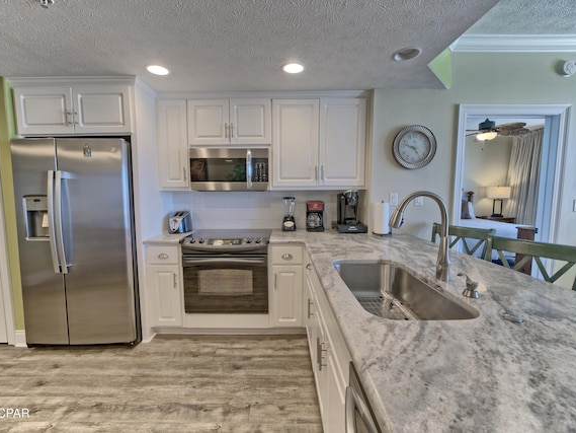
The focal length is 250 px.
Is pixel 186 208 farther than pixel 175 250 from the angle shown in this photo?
Yes

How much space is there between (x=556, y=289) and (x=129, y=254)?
107 inches

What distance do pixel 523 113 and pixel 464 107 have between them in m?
0.56

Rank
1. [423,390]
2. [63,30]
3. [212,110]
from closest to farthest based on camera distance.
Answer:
1. [423,390]
2. [63,30]
3. [212,110]

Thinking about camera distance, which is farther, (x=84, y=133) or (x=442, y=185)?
(x=442, y=185)

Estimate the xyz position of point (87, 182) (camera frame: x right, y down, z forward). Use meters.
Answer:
(-1.64, -0.28, 2.02)

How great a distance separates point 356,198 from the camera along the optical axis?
8.72 feet

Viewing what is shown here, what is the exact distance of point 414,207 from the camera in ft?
8.51

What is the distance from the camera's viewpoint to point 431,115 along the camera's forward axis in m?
2.49

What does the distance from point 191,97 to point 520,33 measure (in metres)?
3.04

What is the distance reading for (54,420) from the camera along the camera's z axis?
149 cm

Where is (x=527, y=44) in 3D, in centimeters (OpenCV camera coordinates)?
(217, -156, 237)

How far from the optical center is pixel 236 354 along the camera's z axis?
6.97ft

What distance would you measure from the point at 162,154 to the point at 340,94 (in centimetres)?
186

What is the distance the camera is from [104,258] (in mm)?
2085

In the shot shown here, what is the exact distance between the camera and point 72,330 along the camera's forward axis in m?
2.11

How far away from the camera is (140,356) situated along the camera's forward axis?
2077 mm

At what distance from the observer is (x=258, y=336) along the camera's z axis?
2.40 m

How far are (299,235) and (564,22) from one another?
281 cm

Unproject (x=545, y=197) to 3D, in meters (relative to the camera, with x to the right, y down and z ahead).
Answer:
(2.54, -0.19, 2.59)

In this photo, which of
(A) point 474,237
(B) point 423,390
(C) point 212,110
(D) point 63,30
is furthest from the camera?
(C) point 212,110

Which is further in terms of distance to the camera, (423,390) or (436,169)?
(436,169)

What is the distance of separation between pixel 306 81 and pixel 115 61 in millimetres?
1485
